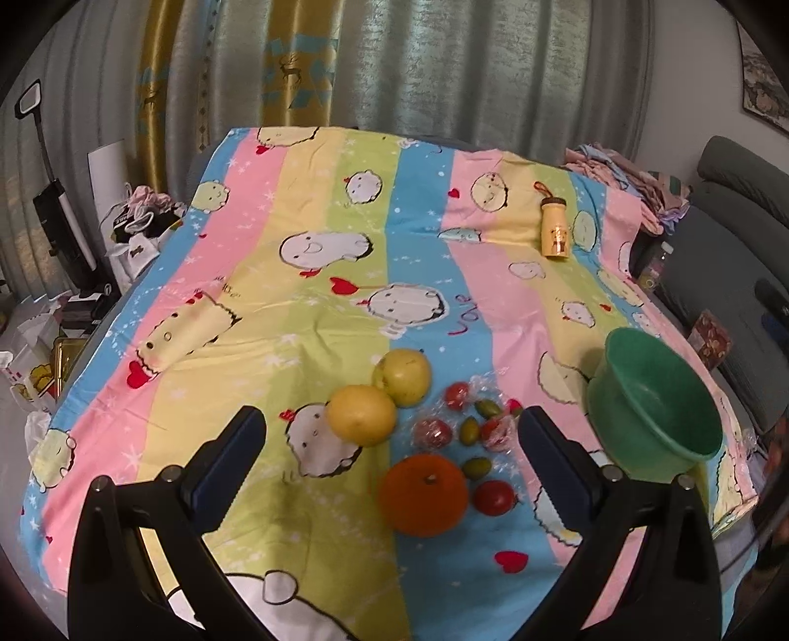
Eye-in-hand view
Query: If the gripper always grabs whichever remaining object is closest to the camera, would it grab the yellow bottle @ (554, 226) earlier than the yellow-green apple?
Result: no
Query: For an arm entering from the right edge of the camera's view, which of the orange fruit @ (423, 494) or the yellow bottle @ (554, 226) is first in line?
Result: the yellow bottle
Query: Pulled directly away from the camera, would the yellow bottle @ (554, 226) lead the way ahead of the yellow-green apple?
Result: yes
Query: From the camera's spot, on which side of the yellow citrus should I tell someone to look for the yellow bottle @ (554, 226), right or left?
Result: right
Query: Reading the image line by line, starting at the top like a page of text, which of the orange fruit @ (423, 494) or the yellow-green apple comes earlier?
Result: the yellow-green apple
